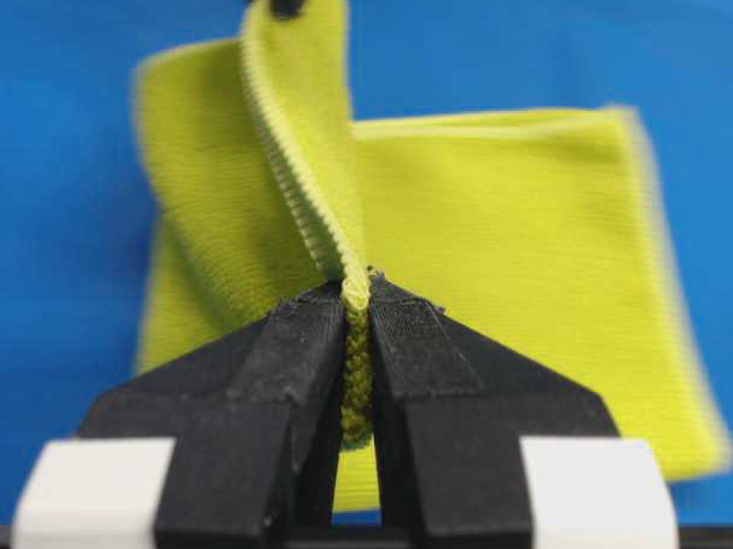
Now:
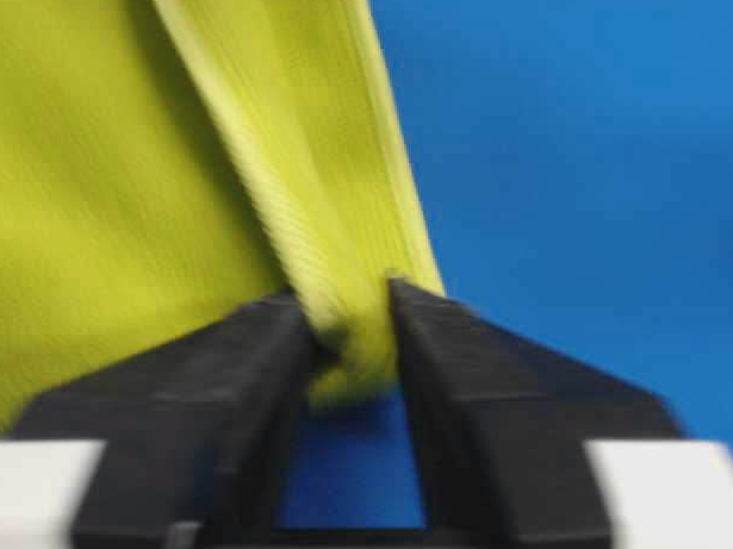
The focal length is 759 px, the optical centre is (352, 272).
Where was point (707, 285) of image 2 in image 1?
out of view
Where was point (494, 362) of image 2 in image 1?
on the gripper
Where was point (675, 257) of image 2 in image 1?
out of view
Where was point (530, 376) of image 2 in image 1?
on the gripper
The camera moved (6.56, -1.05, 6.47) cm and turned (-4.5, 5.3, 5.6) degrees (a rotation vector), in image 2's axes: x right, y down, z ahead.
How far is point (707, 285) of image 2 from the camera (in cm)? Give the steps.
In image 1: out of view, so can't triangulate
Estimated depth ≈ 14.8 cm
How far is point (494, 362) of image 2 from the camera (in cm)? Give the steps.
In image 1: it moves with the camera, so can't triangulate
Estimated depth ≈ 9.3 cm
